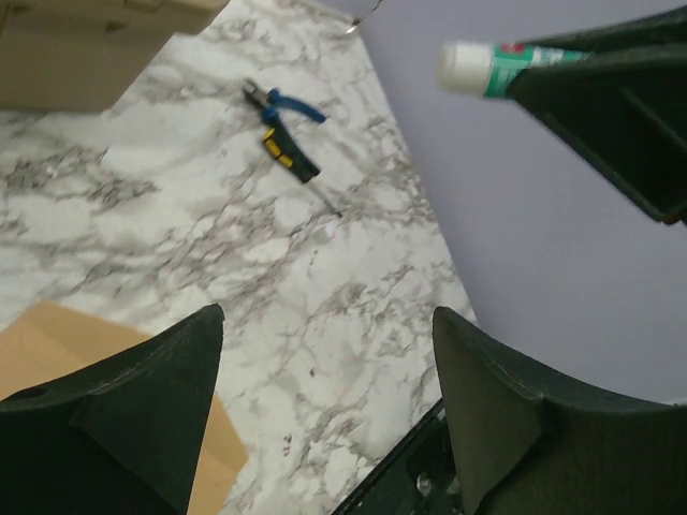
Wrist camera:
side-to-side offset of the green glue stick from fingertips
2.1 in to the right
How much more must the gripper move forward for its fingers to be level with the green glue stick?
~2.8 in
